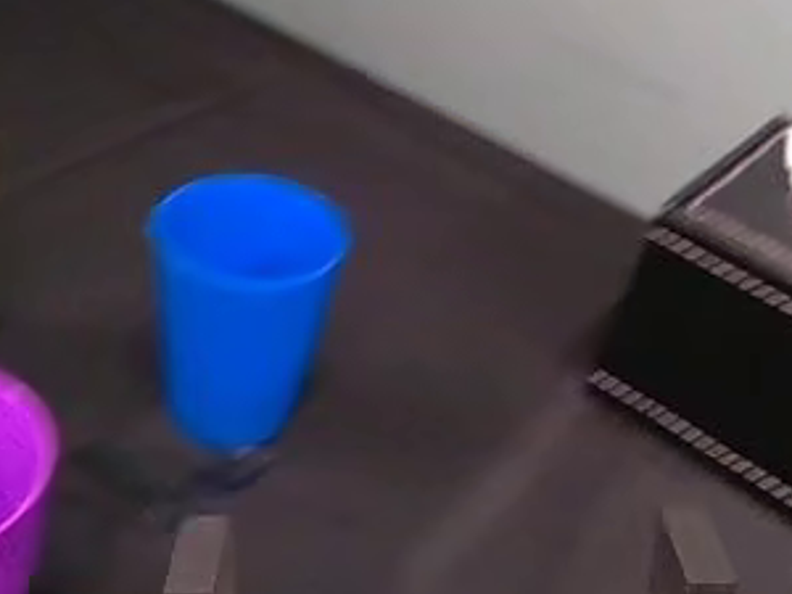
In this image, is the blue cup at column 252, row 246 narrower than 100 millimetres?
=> yes
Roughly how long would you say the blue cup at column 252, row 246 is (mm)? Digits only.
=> 95
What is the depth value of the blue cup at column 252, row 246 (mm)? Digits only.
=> 383
